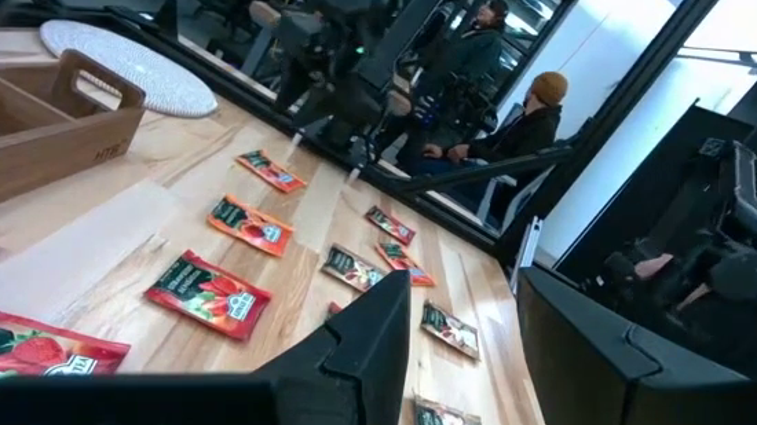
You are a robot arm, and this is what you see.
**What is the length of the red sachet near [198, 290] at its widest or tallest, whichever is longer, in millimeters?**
74 millimeters

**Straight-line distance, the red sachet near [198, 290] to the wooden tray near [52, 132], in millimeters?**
145 millimeters

